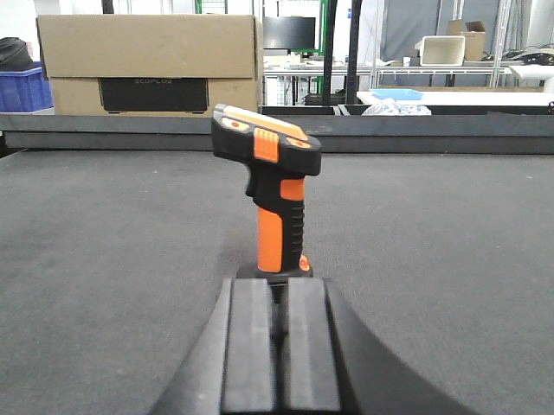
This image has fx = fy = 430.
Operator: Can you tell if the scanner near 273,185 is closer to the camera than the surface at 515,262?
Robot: Yep
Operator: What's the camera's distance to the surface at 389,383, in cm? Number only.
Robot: 7.6
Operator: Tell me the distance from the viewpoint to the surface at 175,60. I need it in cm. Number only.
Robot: 96.5
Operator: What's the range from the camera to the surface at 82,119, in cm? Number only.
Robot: 98.8
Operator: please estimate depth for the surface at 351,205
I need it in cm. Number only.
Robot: 66.8
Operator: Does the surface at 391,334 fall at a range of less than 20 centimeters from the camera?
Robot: Nope
